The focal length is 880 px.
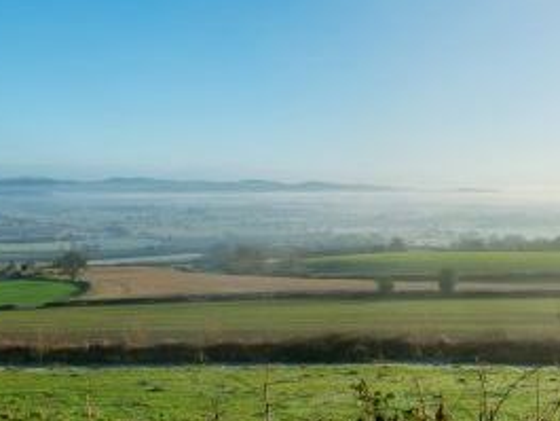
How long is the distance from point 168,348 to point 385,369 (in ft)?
42.8

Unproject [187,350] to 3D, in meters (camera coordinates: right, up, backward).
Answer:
(-4.82, -7.50, -48.78)

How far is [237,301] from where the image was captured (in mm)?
71039

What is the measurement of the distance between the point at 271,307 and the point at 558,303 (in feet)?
72.7

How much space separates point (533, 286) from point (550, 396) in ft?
170

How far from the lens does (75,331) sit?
53874 mm

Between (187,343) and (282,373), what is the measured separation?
10734 millimetres

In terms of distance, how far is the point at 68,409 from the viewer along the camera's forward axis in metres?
29.5

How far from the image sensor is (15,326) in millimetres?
56032

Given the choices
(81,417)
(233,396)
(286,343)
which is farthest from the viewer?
(286,343)

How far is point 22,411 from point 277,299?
145ft

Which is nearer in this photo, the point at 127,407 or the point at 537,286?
the point at 127,407

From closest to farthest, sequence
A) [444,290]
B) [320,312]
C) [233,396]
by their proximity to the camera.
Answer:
[233,396], [320,312], [444,290]

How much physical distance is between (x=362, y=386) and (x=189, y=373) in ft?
115

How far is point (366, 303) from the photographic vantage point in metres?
69.1

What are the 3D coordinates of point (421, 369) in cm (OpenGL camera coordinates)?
(679, -754, -4149)

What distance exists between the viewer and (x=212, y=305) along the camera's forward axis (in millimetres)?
68705

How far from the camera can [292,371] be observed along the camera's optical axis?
41274mm

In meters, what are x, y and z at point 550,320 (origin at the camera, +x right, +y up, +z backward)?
(17.71, -7.23, -55.92)

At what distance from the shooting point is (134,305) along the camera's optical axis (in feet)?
222

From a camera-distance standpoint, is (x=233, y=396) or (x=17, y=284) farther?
(x=17, y=284)

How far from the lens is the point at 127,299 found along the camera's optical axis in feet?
229

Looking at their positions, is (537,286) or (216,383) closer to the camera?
(216,383)
